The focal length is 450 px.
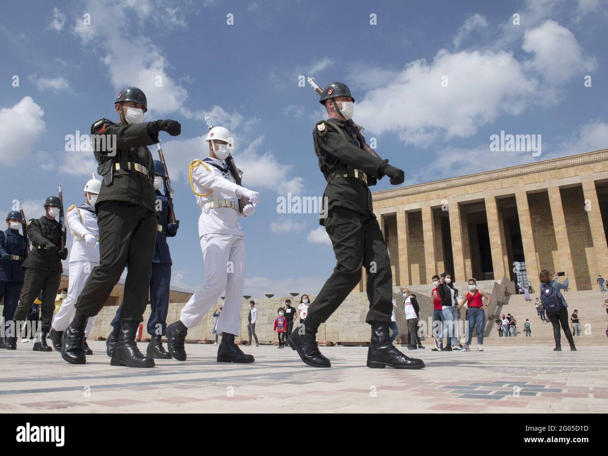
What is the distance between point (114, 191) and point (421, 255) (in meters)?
49.1

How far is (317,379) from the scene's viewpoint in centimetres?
302

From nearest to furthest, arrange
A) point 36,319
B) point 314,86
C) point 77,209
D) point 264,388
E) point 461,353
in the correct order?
1. point 264,388
2. point 314,86
3. point 77,209
4. point 461,353
5. point 36,319

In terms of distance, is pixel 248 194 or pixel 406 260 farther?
pixel 406 260

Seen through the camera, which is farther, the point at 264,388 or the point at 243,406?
the point at 264,388

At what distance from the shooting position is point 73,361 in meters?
4.59

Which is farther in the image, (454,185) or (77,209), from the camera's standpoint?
(454,185)

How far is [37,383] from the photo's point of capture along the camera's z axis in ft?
8.65

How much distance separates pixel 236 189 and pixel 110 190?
1262 mm

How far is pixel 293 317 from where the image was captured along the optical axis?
51.4 feet

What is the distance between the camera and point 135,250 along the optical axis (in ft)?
14.8

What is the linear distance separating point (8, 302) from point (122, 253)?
6626 millimetres

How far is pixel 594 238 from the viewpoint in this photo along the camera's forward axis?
40.5 metres

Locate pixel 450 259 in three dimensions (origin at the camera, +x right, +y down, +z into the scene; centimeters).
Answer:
(1855, 395, 5657)

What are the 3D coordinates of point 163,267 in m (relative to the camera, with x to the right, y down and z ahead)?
(-1.98, 0.55, 6.28)

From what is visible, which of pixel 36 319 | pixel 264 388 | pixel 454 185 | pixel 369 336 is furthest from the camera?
pixel 454 185

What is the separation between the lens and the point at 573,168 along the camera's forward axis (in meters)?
41.4

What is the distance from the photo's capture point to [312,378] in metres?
3.09

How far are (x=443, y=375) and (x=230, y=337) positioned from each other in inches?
104

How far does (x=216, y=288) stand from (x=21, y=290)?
6568mm

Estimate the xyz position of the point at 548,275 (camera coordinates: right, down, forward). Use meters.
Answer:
(5.82, 1.13, 10.64)

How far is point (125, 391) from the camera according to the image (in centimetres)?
222

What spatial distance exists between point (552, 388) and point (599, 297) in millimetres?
31228
